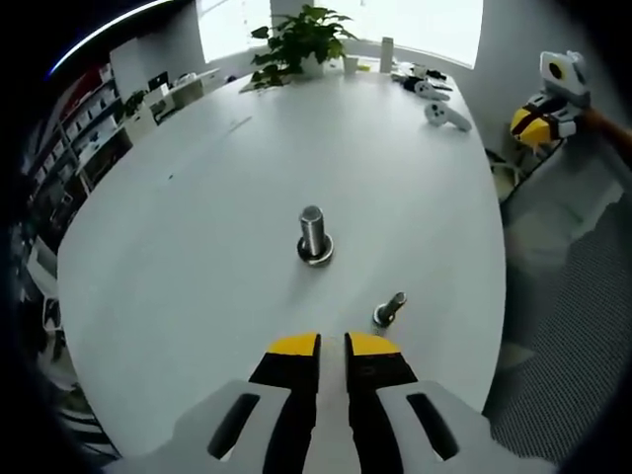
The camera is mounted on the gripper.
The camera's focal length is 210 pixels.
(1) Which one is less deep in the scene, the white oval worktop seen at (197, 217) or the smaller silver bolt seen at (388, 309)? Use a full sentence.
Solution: Of the white oval worktop seen at (197, 217) and the smaller silver bolt seen at (388, 309), the camera is closer to the smaller silver bolt.
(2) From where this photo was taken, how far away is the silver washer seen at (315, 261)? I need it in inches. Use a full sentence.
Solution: The camera is separated from the silver washer seen at (315, 261) by 7.8 inches.
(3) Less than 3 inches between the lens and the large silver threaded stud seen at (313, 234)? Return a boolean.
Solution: false
